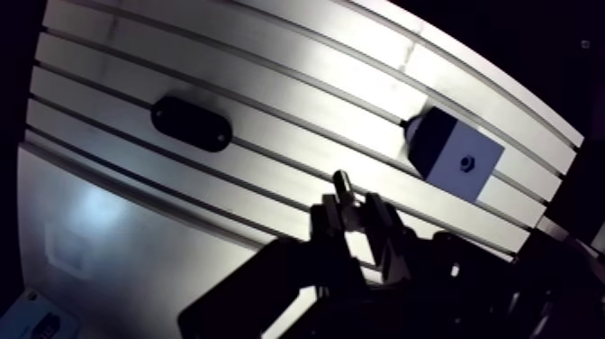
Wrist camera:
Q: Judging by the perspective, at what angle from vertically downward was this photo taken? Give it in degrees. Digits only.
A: 19
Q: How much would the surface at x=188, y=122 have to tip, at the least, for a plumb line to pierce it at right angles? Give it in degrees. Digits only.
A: 35
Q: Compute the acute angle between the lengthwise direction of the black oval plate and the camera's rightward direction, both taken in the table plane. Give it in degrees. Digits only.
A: 26
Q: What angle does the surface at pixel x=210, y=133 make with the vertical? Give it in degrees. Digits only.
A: 71
